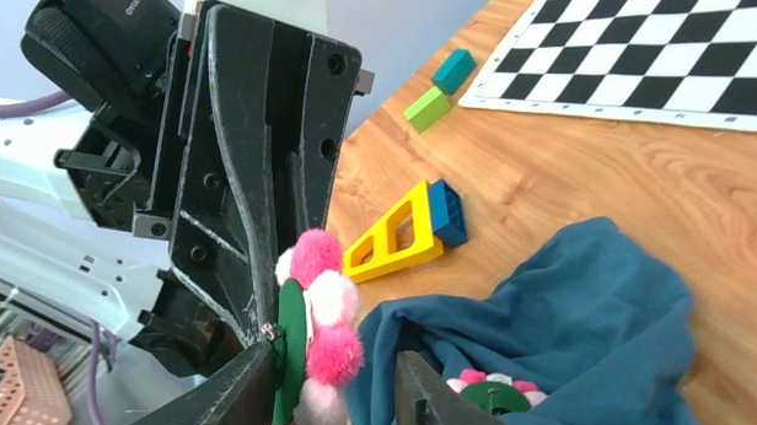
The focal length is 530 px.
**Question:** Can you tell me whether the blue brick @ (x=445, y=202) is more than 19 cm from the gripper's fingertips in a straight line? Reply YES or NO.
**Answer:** YES.

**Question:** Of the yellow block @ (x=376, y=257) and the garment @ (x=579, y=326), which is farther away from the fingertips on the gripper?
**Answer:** yellow block

